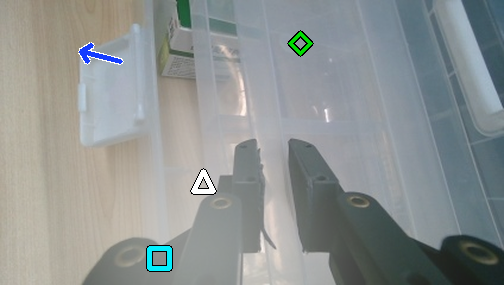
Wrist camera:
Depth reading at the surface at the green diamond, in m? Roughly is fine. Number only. 0.19
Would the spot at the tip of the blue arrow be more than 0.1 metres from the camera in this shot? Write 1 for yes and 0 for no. 1
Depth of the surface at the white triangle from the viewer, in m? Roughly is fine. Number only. 0.25
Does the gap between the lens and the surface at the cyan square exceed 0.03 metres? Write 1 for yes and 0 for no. 1
